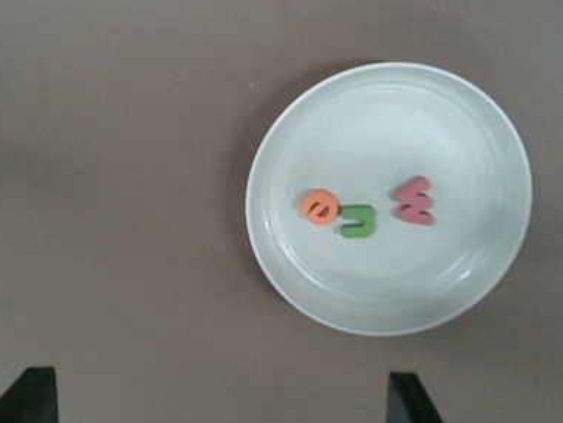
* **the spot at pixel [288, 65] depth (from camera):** 39 centimeters
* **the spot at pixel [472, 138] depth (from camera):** 39 centimeters
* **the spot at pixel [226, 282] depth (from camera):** 44 centimeters
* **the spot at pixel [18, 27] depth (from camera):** 38 centimeters
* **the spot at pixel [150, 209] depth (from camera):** 42 centimeters
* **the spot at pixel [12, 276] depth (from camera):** 44 centimeters
